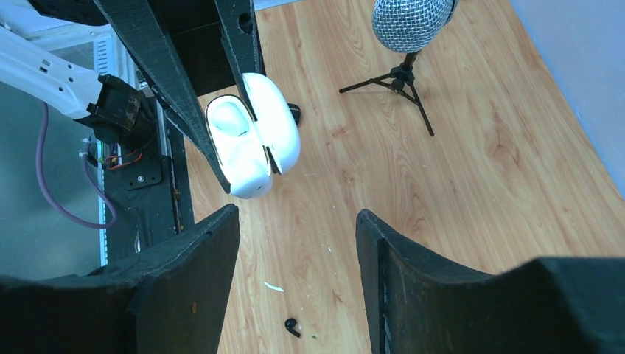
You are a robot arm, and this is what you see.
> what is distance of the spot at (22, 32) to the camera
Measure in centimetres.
Its depth is about 66.6 centimetres.
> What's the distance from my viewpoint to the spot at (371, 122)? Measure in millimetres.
That's 584 millimetres.
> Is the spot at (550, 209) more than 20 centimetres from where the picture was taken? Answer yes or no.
yes
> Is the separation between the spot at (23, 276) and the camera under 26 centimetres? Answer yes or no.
no
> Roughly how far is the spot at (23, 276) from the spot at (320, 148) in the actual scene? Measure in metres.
About 0.542 metres apart.
